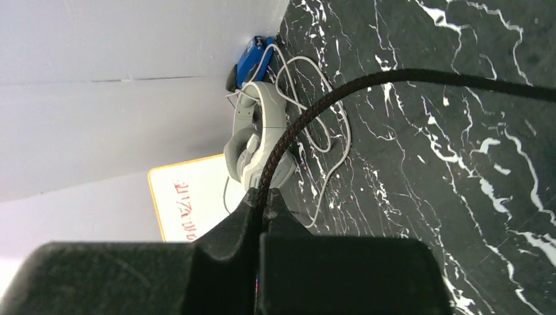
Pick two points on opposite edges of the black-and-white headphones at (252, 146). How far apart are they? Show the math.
True span ≈ 18.2 cm
Opposite edges: (242, 185), (270, 83)
Apparent span = √((270 − 242)² + (185 − 83)²) = 106 px
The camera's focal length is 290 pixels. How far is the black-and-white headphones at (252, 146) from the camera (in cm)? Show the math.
Depth = focal length × true span ÷ apparent span = 290 × 18.2 ÷ 106 = 49.8 cm
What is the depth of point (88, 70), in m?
0.450
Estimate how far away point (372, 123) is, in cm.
32.2
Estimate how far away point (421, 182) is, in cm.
28.0
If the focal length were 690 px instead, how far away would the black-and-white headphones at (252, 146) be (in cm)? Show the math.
Depth = focal length × true span ÷ apparent span = 690 × 18.2 ÷ 106 = 118.5 cm
